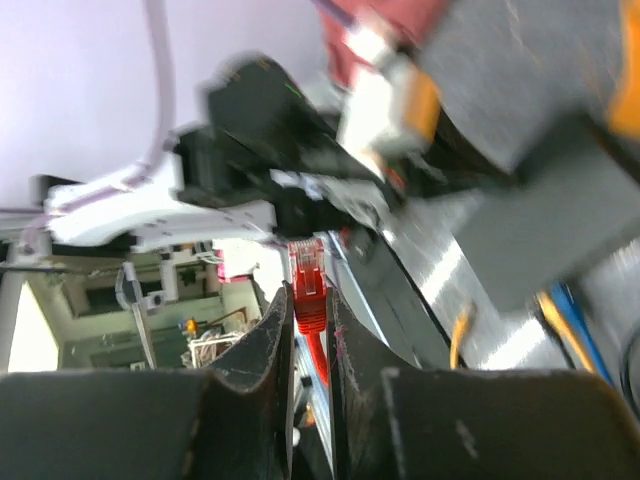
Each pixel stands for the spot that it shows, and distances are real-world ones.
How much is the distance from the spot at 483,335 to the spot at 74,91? Roughly 0.745 m.
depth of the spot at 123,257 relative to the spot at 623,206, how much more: Roughly 0.239 m.
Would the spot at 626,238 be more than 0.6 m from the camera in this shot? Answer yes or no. No.
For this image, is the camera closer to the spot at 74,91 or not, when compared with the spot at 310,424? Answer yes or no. Yes.
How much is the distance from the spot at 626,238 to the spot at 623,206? Roughly 0.034 m.
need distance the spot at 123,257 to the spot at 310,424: Roughly 0.711 m.
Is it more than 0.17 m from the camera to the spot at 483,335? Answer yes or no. Yes.
